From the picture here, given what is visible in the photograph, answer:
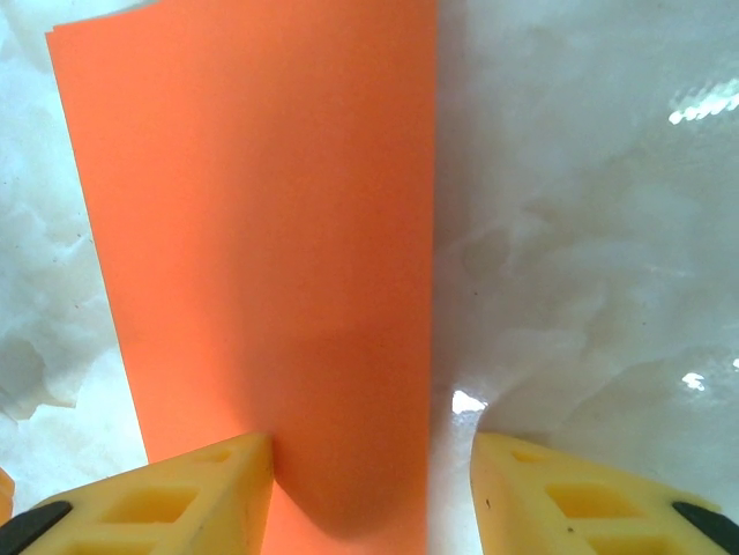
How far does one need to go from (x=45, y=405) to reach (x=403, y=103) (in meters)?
0.145

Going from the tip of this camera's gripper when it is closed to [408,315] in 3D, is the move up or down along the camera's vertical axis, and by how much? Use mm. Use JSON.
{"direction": "up", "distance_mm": 29}

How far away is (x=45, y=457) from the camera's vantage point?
15.3 cm

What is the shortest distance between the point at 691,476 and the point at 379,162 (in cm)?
7.9

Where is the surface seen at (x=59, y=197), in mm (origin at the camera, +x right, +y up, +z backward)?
(-77, 21, -111)

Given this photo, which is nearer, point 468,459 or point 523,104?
point 523,104

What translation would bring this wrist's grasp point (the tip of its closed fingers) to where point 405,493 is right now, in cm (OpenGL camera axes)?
(0.7, -1.2, -0.8)

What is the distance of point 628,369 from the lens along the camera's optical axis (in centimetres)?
7.9

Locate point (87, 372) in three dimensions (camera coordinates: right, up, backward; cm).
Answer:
(-8.2, -2.6, -13.0)

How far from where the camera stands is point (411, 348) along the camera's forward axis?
90mm

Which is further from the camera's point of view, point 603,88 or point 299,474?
point 299,474

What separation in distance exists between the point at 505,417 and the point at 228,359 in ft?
0.208

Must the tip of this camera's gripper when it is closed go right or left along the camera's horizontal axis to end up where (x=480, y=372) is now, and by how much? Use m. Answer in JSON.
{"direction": "right", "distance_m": 0.021}

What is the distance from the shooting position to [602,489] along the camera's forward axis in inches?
2.72

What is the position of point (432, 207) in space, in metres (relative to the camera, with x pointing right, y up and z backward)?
(0.011, 0.013, -0.081)

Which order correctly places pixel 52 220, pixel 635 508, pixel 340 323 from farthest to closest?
pixel 52 220 → pixel 340 323 → pixel 635 508

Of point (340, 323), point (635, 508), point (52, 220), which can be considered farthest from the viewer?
point (52, 220)

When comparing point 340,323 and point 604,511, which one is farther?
point 340,323

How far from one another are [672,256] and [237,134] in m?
0.079

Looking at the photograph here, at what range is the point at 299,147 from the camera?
0.274 feet

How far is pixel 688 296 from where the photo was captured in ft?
0.235

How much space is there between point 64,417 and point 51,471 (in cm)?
2.9

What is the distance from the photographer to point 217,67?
0.085 meters

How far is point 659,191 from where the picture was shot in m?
0.069

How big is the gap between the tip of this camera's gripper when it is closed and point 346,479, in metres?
0.016

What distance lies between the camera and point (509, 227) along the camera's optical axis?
78mm
